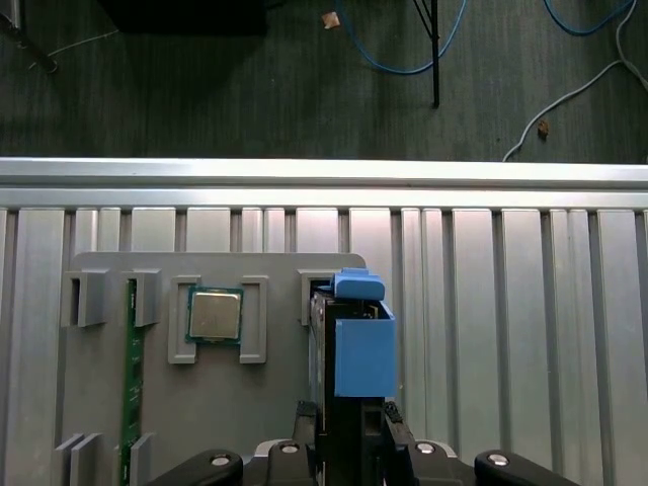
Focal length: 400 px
Please tell me whether the processor chip seen at (x=215, y=313) or the disk seen at (x=362, y=354) is farther from the camera.
[A] the disk
[B] the processor chip
Answer:
[B]
Please tell me whether the spot at pixel (x=94, y=67) or the spot at pixel (x=356, y=209) is farther from the camera.
[A] the spot at pixel (x=94, y=67)
[B] the spot at pixel (x=356, y=209)
Answer:
[A]
Please tell me whether the spot at pixel (x=624, y=328) or the green memory stick seen at (x=132, y=374) is farther from the camera.
[A] the spot at pixel (x=624, y=328)
[B] the green memory stick seen at (x=132, y=374)
Answer:
[A]
